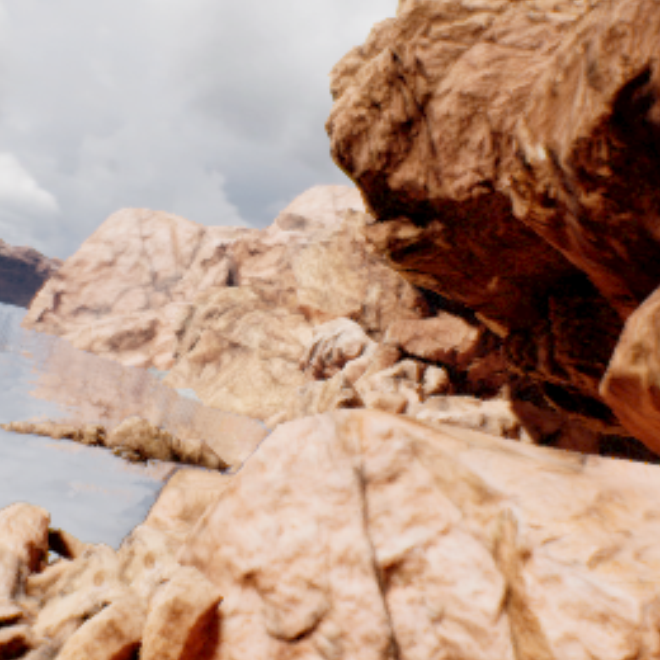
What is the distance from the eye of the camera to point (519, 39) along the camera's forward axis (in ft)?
144

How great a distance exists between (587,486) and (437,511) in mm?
2674

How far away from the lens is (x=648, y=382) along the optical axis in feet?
36.4

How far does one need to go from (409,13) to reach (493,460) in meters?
36.9

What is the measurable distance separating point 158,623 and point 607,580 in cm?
818

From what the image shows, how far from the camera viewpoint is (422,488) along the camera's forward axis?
632 inches

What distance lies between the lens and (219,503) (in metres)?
17.0

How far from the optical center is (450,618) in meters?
14.9

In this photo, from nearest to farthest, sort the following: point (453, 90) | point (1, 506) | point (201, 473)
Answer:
point (201, 473) → point (1, 506) → point (453, 90)

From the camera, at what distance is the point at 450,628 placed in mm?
14873

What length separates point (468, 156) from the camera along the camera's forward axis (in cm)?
4308

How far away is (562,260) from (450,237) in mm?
5967

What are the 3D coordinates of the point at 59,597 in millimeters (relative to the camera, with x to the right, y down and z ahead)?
(-6234, 6049, 18239)

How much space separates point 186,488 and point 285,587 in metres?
5.46

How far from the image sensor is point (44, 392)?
3040 inches

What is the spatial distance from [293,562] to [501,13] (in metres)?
37.7

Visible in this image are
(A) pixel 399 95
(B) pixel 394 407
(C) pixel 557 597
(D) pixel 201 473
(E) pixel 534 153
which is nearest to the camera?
(C) pixel 557 597

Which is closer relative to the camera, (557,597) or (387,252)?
(557,597)

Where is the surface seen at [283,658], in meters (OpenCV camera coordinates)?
(-1.01, 6.18, 15.91)

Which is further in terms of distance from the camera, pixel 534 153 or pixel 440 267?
pixel 440 267

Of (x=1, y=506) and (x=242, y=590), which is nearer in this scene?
(x=242, y=590)

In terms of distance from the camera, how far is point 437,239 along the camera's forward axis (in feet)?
154

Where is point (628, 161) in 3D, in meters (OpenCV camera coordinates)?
(4.49, -2.66, 13.16)
